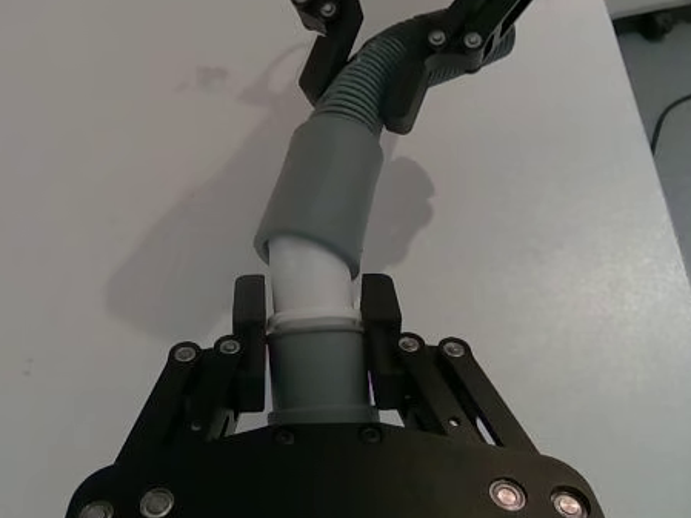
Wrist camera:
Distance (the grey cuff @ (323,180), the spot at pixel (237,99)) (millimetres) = 192
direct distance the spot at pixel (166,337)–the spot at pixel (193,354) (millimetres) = 113
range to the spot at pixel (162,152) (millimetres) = 317
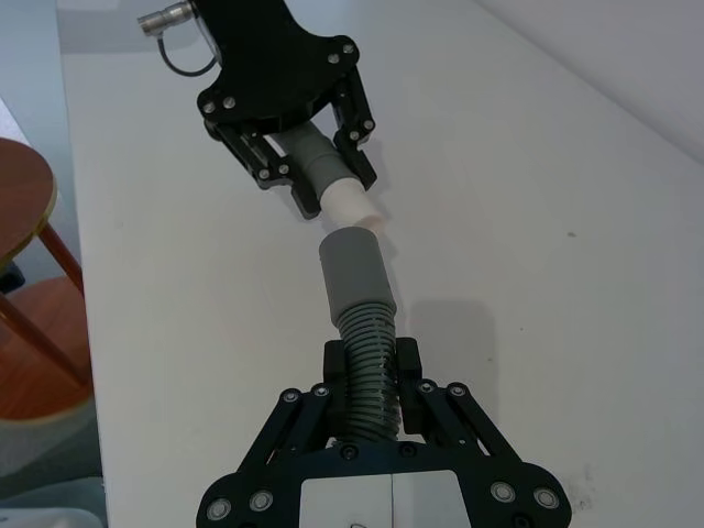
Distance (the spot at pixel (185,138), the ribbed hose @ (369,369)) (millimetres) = 295
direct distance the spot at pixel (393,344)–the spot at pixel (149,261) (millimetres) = 213
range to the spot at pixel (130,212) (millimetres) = 325
